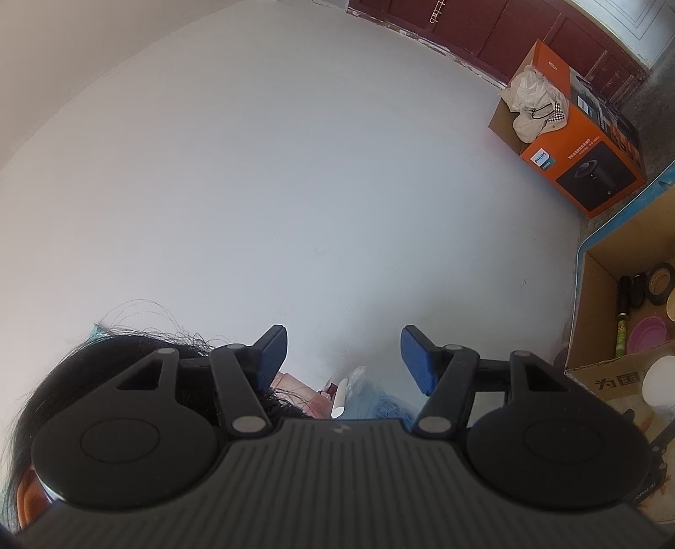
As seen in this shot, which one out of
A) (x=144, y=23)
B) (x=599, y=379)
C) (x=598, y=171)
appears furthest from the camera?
(x=144, y=23)

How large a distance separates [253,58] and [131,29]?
927 millimetres

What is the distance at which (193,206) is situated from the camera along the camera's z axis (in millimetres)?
1049

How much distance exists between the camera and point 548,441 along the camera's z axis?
0.04m

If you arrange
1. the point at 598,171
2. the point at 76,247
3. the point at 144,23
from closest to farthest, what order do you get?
1. the point at 76,247
2. the point at 598,171
3. the point at 144,23

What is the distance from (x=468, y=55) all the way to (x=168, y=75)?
6.244ft

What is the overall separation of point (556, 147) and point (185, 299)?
160.7 centimetres

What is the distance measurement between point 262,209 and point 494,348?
3.175 feet

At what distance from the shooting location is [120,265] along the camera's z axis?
2.995 feet

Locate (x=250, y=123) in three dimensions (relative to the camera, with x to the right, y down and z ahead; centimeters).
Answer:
(-39.9, -59.6, 124.8)

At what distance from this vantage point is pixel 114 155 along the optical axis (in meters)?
1.07

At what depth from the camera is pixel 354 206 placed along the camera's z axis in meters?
1.15

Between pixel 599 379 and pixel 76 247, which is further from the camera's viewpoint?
pixel 76 247

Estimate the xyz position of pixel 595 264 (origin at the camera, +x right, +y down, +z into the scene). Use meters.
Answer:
(0.411, 0.008, 0.393)

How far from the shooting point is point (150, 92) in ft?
4.09

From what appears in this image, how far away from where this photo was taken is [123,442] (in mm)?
42

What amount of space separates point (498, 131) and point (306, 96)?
0.95 metres

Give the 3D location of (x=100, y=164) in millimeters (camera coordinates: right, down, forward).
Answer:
(-1070, -422, 1048)

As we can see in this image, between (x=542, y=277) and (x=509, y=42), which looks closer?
(x=542, y=277)

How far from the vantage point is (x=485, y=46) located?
62.42 inches

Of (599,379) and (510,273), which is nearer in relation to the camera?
(599,379)

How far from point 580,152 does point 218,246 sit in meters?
1.53

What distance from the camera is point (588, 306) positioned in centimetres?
35.6
